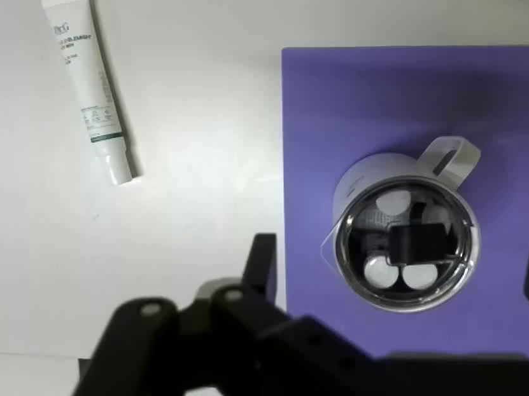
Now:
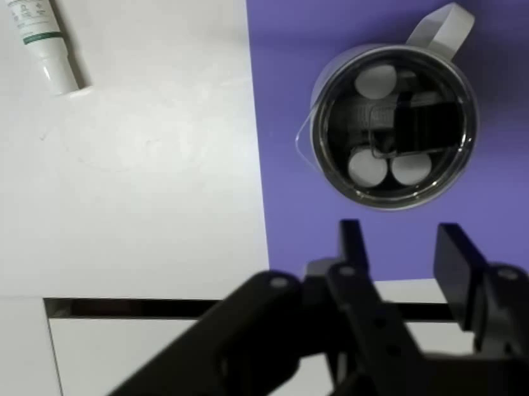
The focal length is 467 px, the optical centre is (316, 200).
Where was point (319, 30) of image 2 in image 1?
[344, 139]
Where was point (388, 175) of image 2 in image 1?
[399, 279]
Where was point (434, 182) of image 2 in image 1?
[437, 290]
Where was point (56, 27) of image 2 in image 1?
[119, 128]
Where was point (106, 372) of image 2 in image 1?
out of view
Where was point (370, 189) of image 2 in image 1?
[383, 291]
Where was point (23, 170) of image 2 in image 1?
[75, 244]
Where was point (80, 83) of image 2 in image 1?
[133, 173]
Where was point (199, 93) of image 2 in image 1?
[236, 186]
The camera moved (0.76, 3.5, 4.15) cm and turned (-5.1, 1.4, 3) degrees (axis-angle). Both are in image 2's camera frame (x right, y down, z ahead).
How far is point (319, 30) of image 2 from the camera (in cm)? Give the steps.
Match in image 1: (344, 139)
Lens distortion: small
Corrected for the turn = (344, 139) rotated by (5.1, -1.4, -3) degrees = (329, 95)
Shift in y = 95 - 30 = 65 px
Pixels from centre = 95 - 200 = -105 px
Depth = (focal length * move down - pixels from centre * move ahead) / shift = (467 * 3.5 - (-105) * 4.15) / 65 = (1634.5 - (-435.75)) / 65 = 2070.25 / 65 = 31.9 cm
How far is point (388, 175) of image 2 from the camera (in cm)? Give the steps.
Match in image 1: (399, 279)
Lens distortion: small
Corrected for the turn = (399, 279) rotated by (5.1, -1.4, -3) degrees = (389, 232)
Shift in y = 232 - 175 = 57 px
Pixels from centre = 232 - 200 = 32 px
Depth = (focal length * move down - pixels from centre * move ahead) / shift = (467 * 3.5 - 32 * 4.15) / 57 = (1634.5 - 132.8) / 57 = 1501.7 / 57 = 26.3 cm
